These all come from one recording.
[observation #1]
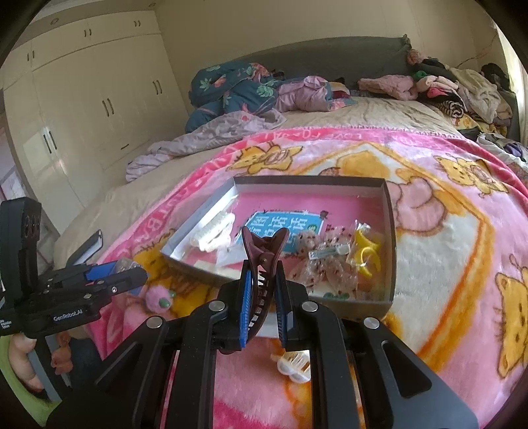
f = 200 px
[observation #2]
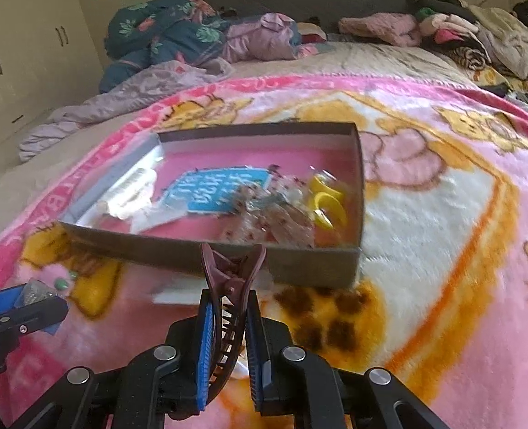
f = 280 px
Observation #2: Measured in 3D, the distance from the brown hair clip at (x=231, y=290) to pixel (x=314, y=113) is 0.428 m.
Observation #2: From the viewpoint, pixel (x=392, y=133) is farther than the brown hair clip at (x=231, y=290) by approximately 0.274 m.
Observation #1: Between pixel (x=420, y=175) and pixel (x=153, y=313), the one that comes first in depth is pixel (x=153, y=313).
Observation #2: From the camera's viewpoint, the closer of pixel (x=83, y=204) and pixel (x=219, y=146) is pixel (x=83, y=204).
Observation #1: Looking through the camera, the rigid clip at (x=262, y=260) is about 0.112 m away.
